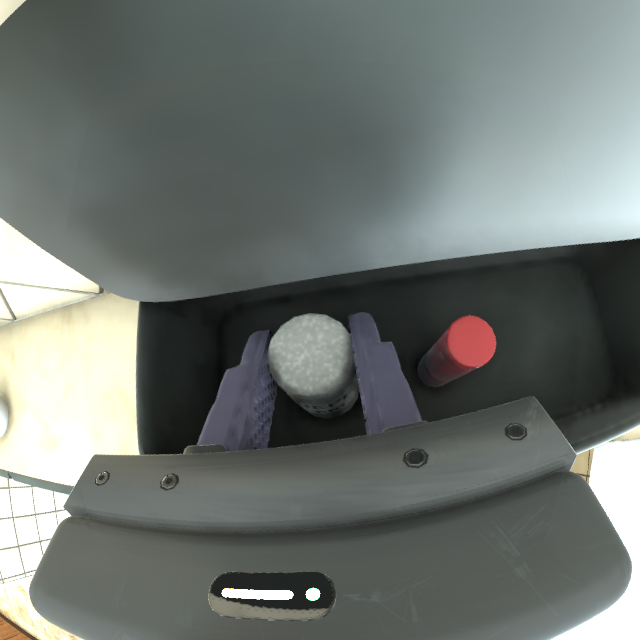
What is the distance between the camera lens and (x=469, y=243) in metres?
0.108

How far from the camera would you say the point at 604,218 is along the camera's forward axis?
0.303 feet

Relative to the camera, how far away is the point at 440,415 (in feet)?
0.568

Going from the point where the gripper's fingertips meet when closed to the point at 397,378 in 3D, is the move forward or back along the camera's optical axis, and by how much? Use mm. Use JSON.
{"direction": "back", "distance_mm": 54}

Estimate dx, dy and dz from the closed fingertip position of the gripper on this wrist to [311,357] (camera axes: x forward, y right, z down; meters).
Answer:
(-0.023, 0.000, 0.005)

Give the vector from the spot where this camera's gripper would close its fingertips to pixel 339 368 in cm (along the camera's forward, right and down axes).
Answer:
(-2.7, 1.1, 0.9)

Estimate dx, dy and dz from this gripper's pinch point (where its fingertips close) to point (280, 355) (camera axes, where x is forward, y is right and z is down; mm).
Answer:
(-21, -13, 5)

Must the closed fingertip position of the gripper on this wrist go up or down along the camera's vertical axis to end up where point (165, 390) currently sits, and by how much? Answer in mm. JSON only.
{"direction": "down", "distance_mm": 21}

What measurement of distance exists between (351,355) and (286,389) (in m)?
0.029

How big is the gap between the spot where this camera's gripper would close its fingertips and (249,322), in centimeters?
6.7

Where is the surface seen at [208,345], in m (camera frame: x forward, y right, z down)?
(0.187, -0.066, 0.015)

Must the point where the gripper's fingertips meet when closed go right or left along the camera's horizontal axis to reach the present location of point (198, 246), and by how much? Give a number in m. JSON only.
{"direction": "left", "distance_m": 0.033}

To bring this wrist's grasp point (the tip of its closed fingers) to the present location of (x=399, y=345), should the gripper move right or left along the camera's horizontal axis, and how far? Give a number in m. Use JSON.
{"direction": "right", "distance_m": 0.049}

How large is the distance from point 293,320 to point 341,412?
0.206 feet

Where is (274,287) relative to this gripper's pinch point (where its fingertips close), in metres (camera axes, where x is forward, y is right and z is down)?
(0.037, -0.023, -0.029)

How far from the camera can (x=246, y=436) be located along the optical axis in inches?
3.62

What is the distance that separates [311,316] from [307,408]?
0.045 metres

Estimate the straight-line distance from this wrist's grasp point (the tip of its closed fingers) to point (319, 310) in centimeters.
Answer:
5.1

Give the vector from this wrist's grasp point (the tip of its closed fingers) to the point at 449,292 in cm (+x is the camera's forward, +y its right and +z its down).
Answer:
(4.1, 8.3, -2.7)

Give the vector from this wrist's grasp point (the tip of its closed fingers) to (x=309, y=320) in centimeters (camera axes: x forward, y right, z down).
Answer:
(-1.6, -0.1, -0.9)
